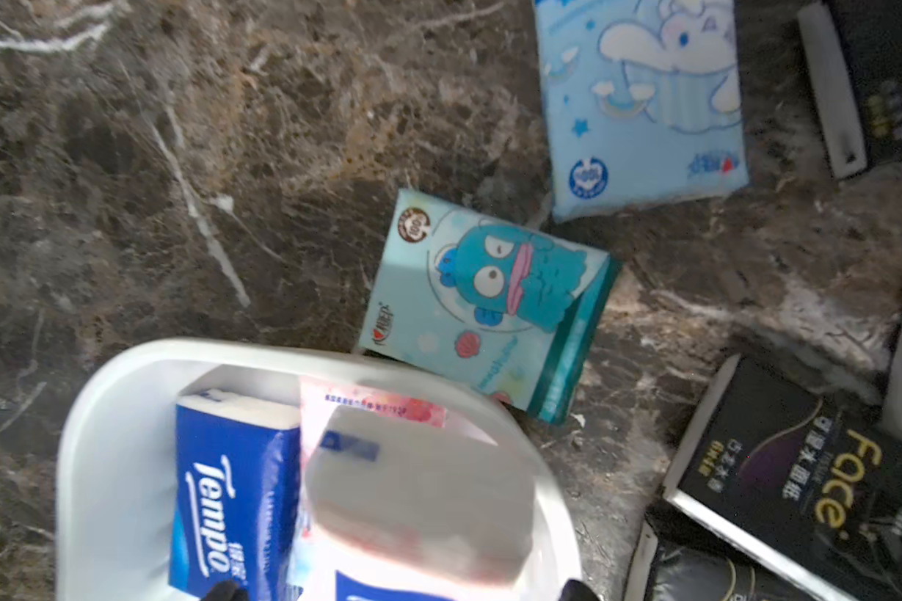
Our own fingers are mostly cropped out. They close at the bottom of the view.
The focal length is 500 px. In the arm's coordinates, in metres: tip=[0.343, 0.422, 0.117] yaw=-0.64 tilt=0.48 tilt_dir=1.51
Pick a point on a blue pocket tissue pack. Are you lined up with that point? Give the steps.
Blue pocket tissue pack: at (235, 435)
Where the gripper would land: (466, 438)
Error right in the image ≈ -0.076 m
Error up in the image ≈ 0.006 m
Image right, in the arm's axes = (cos(yaw), sin(yaw)) = (cos(-0.64), sin(-0.64)) = (0.802, -0.597)
Image up, in the arm's axes = (-sin(yaw), cos(yaw)) = (0.597, 0.802)
Move = error right * image right + error up * image up = -0.076 * (0.802, -0.597) + 0.006 * (0.597, 0.802) = (-0.057, 0.050) m
Target = tip + move = (0.343, 0.422) + (-0.057, 0.050) = (0.286, 0.472) m
Length of the move = sqrt((-0.057)^2 + 0.050^2) = 0.076 m
Lined up (within 0.02 m)? 0.076 >= 0.02, so no
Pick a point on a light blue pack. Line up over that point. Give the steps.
Light blue pack: at (636, 28)
Where the gripper would land: (466, 438)
Error right in the image ≈ 0.050 m
Error up in the image ≈ 0.123 m
Image right, in the arm's axes = (cos(yaw), sin(yaw)) = (cos(-0.64), sin(-0.64)) = (0.802, -0.597)
Image up, in the arm's axes = (-sin(yaw), cos(yaw)) = (0.597, 0.802)
Move = error right * image right + error up * image up = 0.050 * (0.802, -0.597) + 0.123 * (0.597, 0.802) = (0.114, 0.069) m
Target = tip + move = (0.343, 0.422) + (0.114, 0.069) = (0.457, 0.491) m
Length of the move = sqrt(0.114^2 + 0.069^2) = 0.133 m
Lined up already (within 0.02 m)? 0.133 >= 0.02, so no
